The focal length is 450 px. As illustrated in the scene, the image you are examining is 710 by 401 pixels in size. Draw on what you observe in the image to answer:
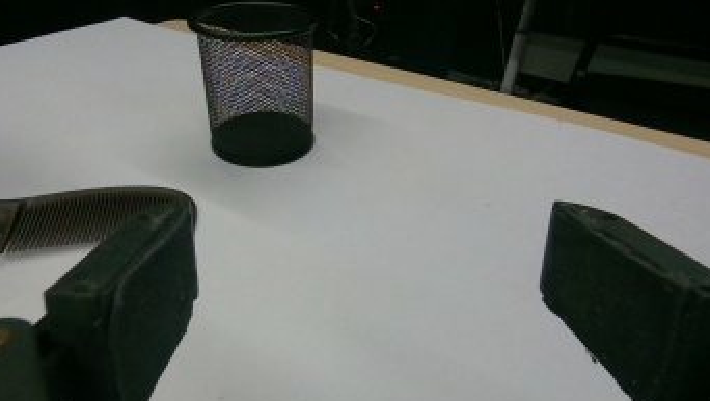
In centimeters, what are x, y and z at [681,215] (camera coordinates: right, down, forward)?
(21.9, 1.0, 31.3)

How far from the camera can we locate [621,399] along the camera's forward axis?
0.20 meters

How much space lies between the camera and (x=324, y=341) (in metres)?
0.21

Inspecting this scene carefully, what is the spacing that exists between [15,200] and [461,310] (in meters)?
0.27

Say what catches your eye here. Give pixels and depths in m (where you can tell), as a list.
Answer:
- black mesh cup [254,79]
- comb [88,215]: 0.268 m

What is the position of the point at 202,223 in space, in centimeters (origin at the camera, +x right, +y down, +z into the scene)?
(-9.6, 1.4, 27.9)

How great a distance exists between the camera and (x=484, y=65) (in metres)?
1.87

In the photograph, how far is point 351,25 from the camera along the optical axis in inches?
75.64

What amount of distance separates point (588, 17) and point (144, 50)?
1488mm

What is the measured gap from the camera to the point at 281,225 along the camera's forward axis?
0.28m

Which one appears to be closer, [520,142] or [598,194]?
[598,194]

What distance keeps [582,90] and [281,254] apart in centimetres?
100.3

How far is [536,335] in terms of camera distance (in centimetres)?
22.5

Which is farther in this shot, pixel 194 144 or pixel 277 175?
pixel 194 144

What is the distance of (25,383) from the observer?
0.159ft

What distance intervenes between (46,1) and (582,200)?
1404mm

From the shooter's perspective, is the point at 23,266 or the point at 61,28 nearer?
the point at 23,266

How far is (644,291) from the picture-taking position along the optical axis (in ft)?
0.24
